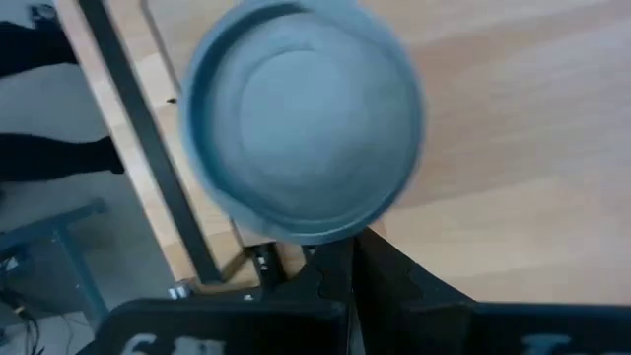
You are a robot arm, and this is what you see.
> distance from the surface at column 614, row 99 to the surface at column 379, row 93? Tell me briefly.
Roughly 23.8 centimetres.
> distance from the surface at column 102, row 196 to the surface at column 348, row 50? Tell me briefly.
Roughly 160.9 centimetres.
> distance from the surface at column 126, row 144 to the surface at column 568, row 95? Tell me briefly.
Roughly 40.8 centimetres.
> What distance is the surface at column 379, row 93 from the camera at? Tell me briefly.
10.1 centimetres.
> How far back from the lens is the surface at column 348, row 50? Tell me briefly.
9.9 centimetres or so.
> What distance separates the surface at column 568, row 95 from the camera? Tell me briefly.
The depth is 23.7 centimetres.
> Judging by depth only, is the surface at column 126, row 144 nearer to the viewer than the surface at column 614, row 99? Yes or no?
no
